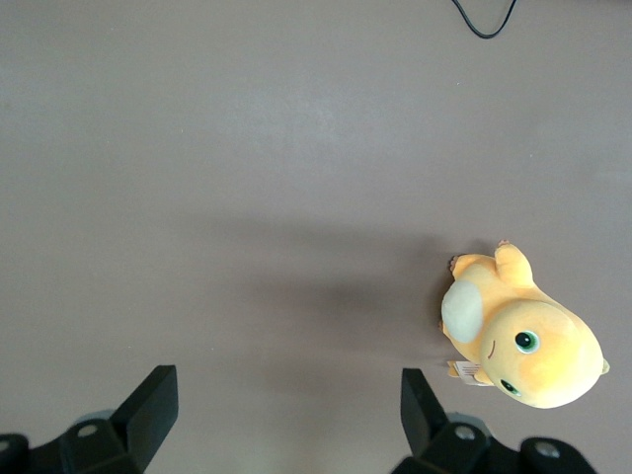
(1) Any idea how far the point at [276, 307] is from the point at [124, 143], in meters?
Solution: 0.318 m.
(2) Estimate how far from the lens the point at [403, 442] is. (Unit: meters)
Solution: 0.723 m.
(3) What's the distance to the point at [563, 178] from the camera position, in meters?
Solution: 0.561 m.
